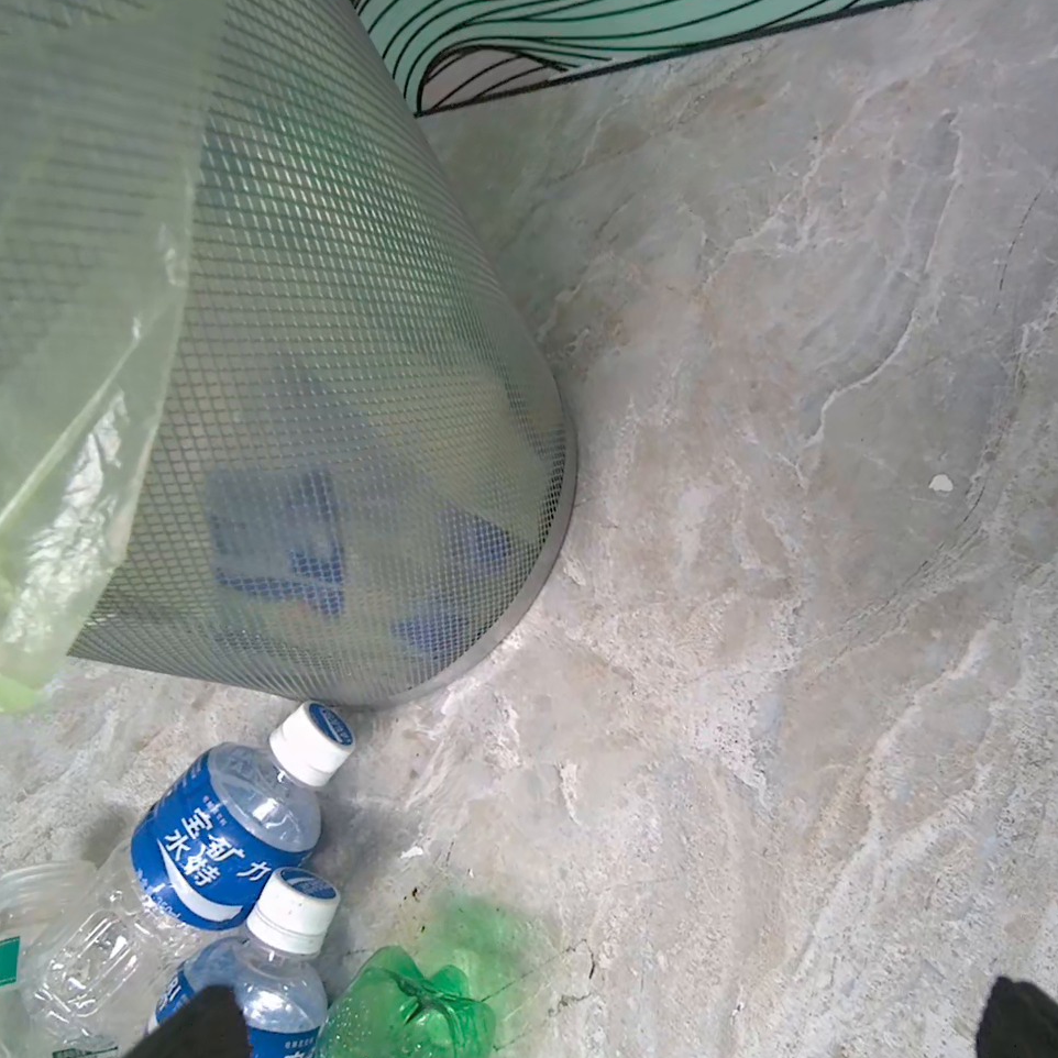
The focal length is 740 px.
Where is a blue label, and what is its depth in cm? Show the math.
Pixel: (201, 862)
Opposite edges: (155, 804), (255, 901)
Size in pixels = √((255 − 155)² + (901 − 804)²) = 139 px
Real size ≈ 5.6 cm
Distance = focal length × real size / size in pixels = 740 × 5.6 / 139 = 29.8 cm
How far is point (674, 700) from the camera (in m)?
0.315
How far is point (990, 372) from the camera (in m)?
0.310
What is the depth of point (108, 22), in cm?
12.9
